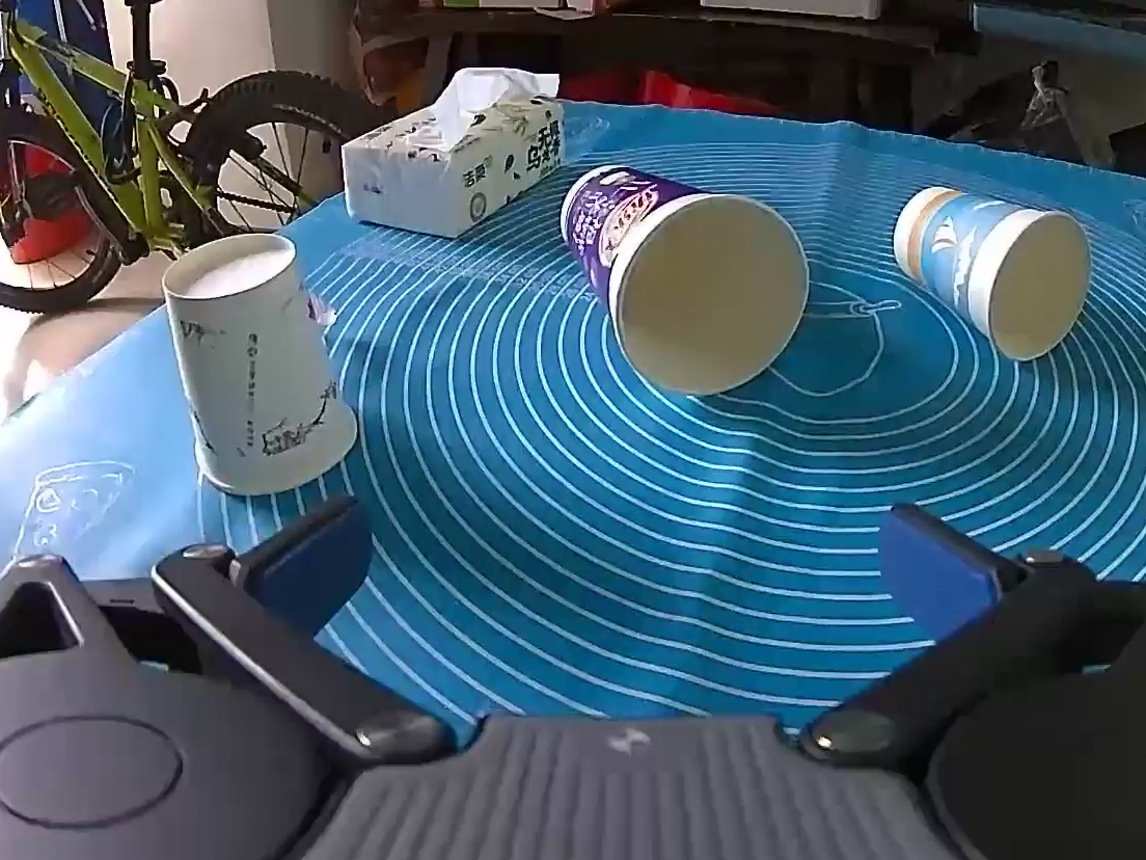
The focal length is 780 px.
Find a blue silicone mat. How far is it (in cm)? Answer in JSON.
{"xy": [734, 475], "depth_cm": 27.2}
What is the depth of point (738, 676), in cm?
20.0
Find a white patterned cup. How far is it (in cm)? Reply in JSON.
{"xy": [256, 366], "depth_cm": 24.3}
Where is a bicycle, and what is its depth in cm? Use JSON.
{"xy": [90, 132], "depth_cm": 94.0}
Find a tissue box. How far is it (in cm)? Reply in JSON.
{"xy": [459, 158], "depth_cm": 43.0}
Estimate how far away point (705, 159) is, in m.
0.554
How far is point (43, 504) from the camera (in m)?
0.246
